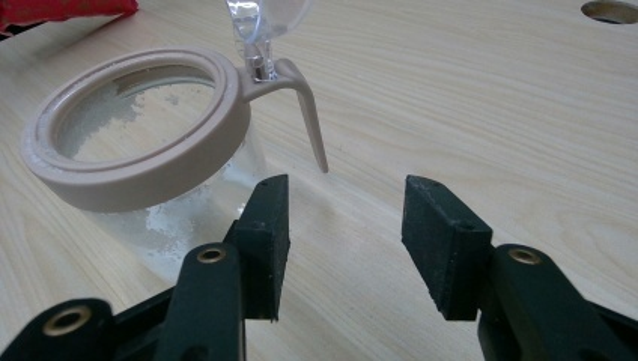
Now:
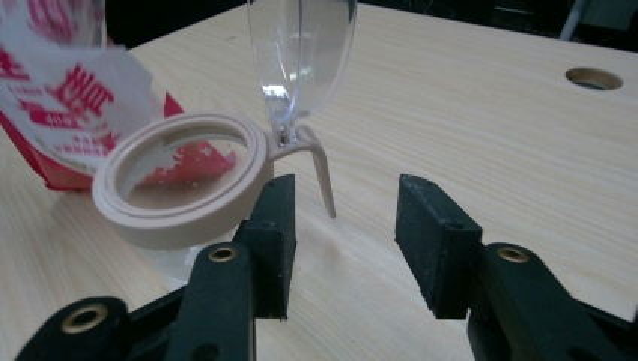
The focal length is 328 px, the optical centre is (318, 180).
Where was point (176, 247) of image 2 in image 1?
[130, 207]
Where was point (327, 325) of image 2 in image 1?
[322, 292]
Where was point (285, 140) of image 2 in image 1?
[261, 73]
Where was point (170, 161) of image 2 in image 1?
[129, 110]
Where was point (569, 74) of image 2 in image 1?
[585, 9]
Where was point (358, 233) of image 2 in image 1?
[355, 190]
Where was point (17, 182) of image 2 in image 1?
out of view
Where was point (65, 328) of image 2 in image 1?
on the gripper
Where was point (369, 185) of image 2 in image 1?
[365, 137]
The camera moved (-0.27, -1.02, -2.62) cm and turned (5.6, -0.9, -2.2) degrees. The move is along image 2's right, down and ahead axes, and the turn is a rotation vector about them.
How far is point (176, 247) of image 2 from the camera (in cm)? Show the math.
Match in image 1: (130, 207)
Lens distortion: small
With the camera's turn undone = (130, 207) rotated by (-5.6, 0.9, 2.2) degrees = (133, 232)
Shift in x = 133 - 176 = -43 px
Pixels from centre = 133 - 318 = -185 px
Depth = (focal length * move right - pixels from centre * move ahead) / shift = (328 * (-0.27) - (-185) * (-2.62)) / (-43) = (-88.56 - 484.7) / (-43) = -573.26 / (-43) = 13.3 cm
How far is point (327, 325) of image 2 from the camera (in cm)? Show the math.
Match in image 1: (322, 292)
Lens distortion: small
With the camera's turn undone = (322, 292) rotated by (-5.6, 0.9, 2.2) degrees = (322, 329)
Shift in x = 322 - 327 = -5 px, too small to triangulate
Estimated depth ≈ 18.2 cm
